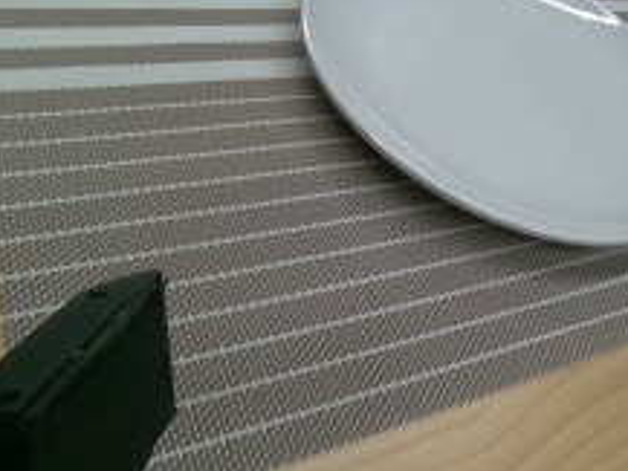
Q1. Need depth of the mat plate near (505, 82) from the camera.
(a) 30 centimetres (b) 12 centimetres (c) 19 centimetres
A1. a

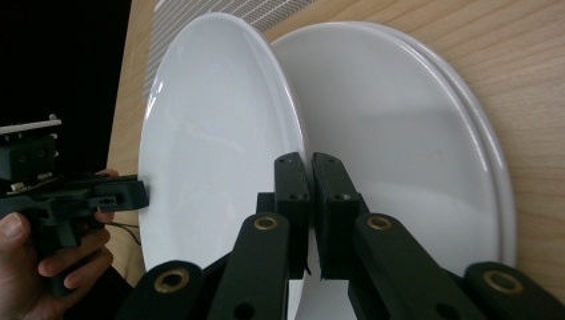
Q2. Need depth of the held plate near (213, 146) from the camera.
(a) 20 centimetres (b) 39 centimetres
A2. a

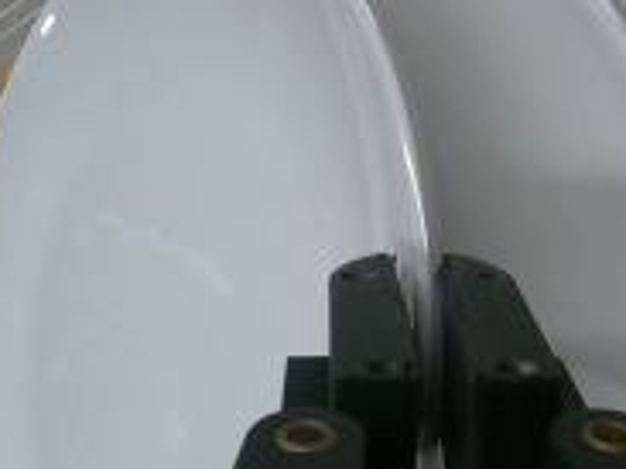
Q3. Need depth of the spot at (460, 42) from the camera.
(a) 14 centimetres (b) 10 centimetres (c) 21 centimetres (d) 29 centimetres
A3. a

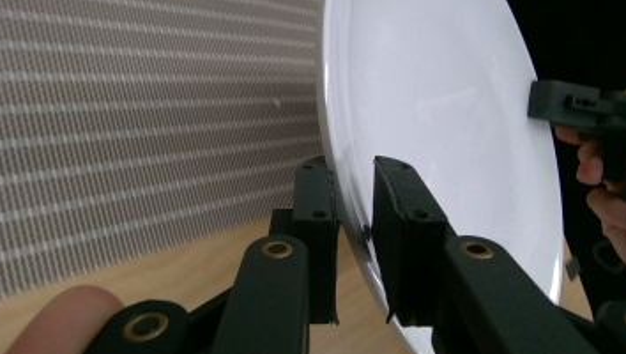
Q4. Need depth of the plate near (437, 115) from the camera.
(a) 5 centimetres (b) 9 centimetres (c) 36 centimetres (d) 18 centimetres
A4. d

